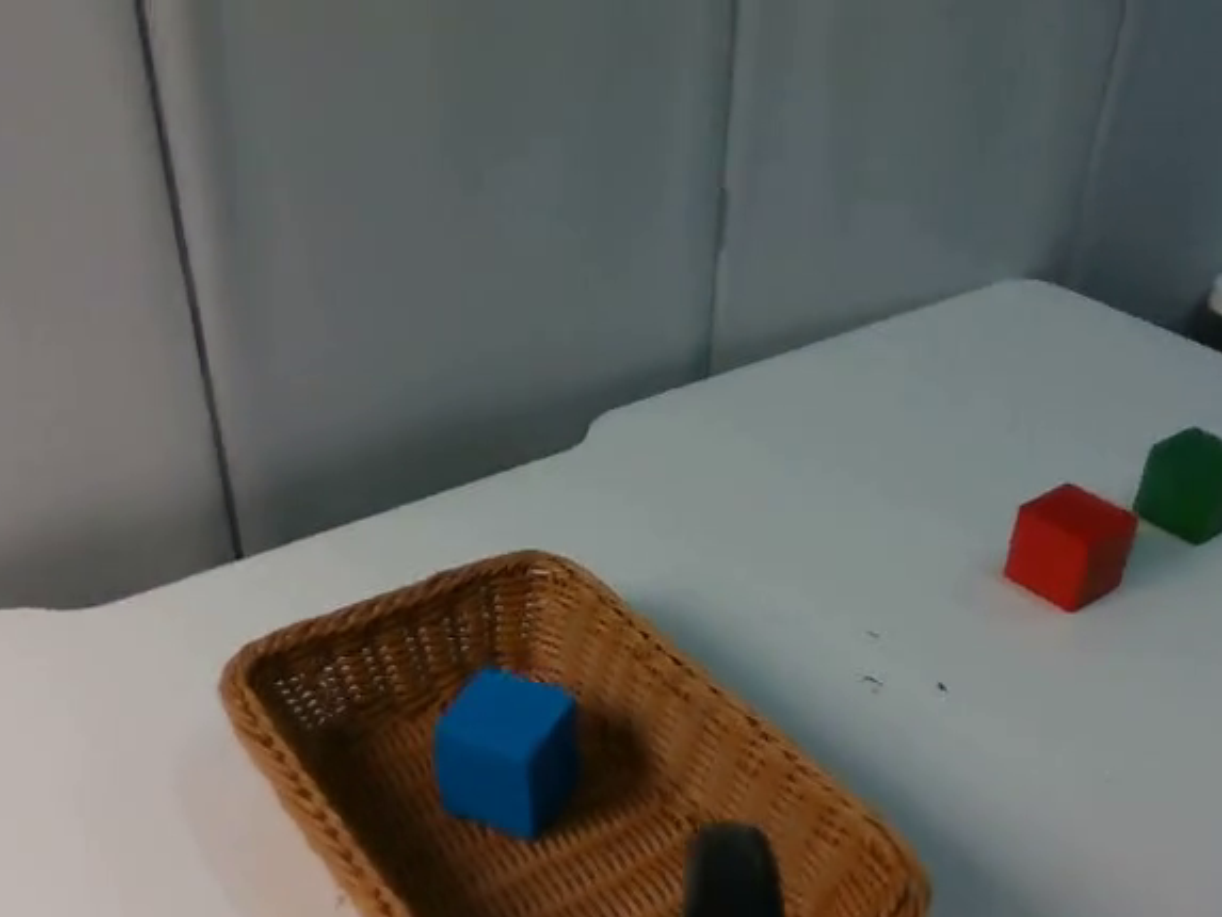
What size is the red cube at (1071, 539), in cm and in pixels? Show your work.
Actual span: about 7.2 cm
Endpoints: (1049, 603), (1089, 490)
Span in pixels = sqrt((1089 - 1049)^2 + (603 - 490)^2) = 120 px
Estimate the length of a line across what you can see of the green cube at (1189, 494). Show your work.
Actual span: about 6.5 cm
Endpoints: (1172, 533), (1216, 439)
Span in pixels = sqrt((1216 - 1172)^2 + (533 - 439)^2) = 104 px
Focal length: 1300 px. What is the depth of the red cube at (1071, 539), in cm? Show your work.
Depth = focal length * actual span / span in pixels = 1300 * 7.2 / 120 = 78.0 cm
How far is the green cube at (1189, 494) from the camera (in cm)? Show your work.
Depth = focal length * actual span / span in pixels = 1300 * 6.5 / 104 = 81.2 cm
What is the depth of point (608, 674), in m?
0.651
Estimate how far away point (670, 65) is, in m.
0.850
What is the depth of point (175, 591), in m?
0.764
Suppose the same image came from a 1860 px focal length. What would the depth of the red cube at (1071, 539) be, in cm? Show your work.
Depth = focal length * actual span / span in pixels = 1860 * 7.2 / 120 = 111.6 cm
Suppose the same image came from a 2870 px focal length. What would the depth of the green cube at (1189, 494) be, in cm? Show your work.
Depth = focal length * actual span / span in pixels = 2870 * 6.5 / 104 = 179.4 cm
